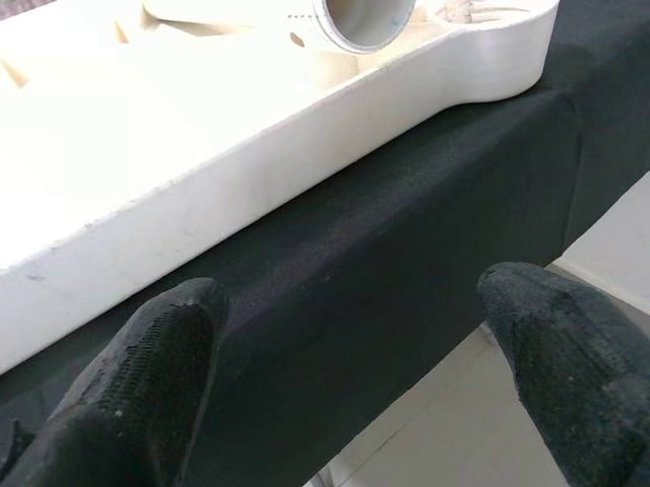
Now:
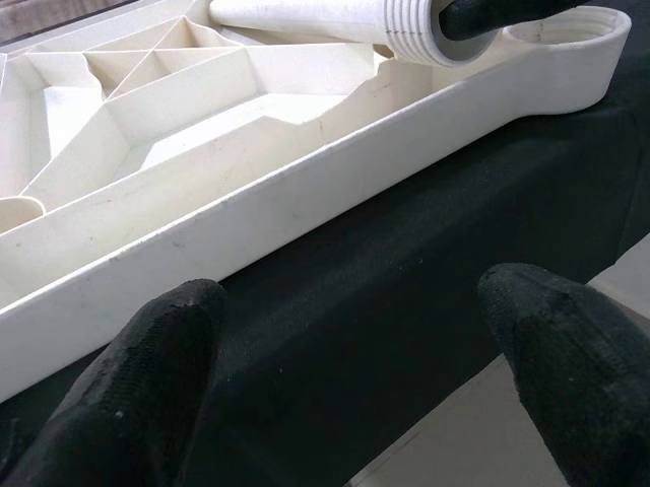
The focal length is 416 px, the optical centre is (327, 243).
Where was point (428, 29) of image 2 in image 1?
[324, 11]
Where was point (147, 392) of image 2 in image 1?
on the gripper
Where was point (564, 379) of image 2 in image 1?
on the gripper
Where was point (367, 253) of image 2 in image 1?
[279, 270]
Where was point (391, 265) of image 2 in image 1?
[306, 283]
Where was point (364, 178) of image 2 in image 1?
[269, 186]
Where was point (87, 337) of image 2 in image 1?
out of view
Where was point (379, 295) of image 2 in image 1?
[293, 319]
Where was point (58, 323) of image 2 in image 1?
out of view
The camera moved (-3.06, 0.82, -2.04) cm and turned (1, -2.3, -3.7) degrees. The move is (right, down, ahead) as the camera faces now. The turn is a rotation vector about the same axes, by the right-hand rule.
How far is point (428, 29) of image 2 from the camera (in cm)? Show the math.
In image 1: (324, 11)
Lens distortion: small
With the camera's turn undone = (324, 11) rotated by (-1, 2.3, 3.7) degrees = (355, 21)
Disparity in x = 355 - 428 = -73 px
Pixels from centre = 355 - 327 = 28 px
Depth = (focal length * move right - pixels from centre * move ahead) / disparity = (416 * (-3.06) - 28 * (-2.04)) / (-73) = (-1272.96 - (-57.12)) / (-73) = -1215.84 / (-73) = 16.7 cm
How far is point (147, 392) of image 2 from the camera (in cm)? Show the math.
In image 1: it moves with the camera, so can't triangulate
Depth: about 6.4 cm
